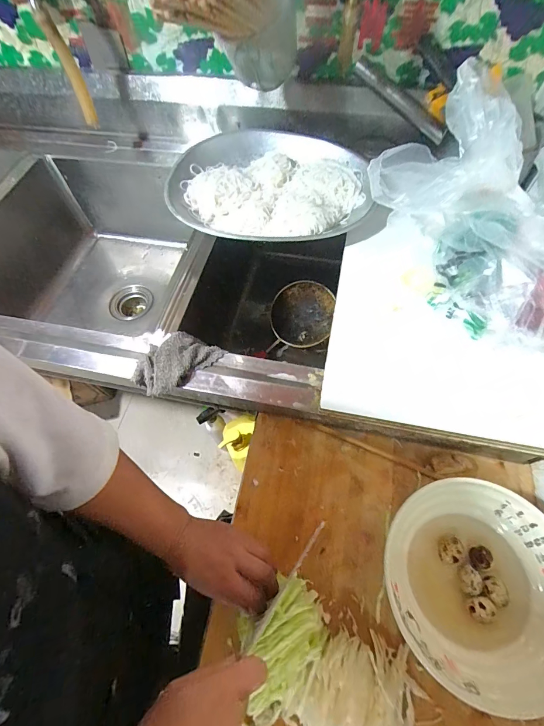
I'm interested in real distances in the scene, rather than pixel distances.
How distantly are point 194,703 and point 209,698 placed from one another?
11 millimetres

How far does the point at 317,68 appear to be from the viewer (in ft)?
2.093

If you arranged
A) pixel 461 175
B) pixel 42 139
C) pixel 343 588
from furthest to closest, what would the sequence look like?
pixel 42 139 > pixel 343 588 > pixel 461 175

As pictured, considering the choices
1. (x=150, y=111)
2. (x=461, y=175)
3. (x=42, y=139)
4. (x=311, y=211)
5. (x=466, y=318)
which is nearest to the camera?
(x=461, y=175)

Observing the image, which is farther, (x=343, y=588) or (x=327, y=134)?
(x=327, y=134)

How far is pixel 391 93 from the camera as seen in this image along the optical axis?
62.2 cm

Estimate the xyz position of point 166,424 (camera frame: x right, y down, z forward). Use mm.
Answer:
(-401, 232, 1278)

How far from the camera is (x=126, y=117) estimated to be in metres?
0.759

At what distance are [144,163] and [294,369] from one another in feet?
2.048

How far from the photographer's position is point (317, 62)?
63.7 cm

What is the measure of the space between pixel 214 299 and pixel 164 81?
440mm

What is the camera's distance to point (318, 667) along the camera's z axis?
352mm

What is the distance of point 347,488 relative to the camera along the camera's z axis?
0.465 meters

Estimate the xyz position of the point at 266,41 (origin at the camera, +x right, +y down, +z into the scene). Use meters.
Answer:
(-0.009, -0.505, 0.530)

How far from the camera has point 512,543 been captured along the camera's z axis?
39.6 centimetres

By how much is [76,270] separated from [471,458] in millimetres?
1030

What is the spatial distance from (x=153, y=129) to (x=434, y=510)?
0.941m

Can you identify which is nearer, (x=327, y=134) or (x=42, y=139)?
(x=327, y=134)

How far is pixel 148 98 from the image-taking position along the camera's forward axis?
70.6 centimetres

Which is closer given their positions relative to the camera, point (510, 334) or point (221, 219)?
point (510, 334)

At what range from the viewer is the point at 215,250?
2.021ft

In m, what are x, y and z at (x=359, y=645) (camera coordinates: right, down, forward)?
(0.095, 0.306, 0.365)

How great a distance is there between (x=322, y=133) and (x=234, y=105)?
20.9 centimetres
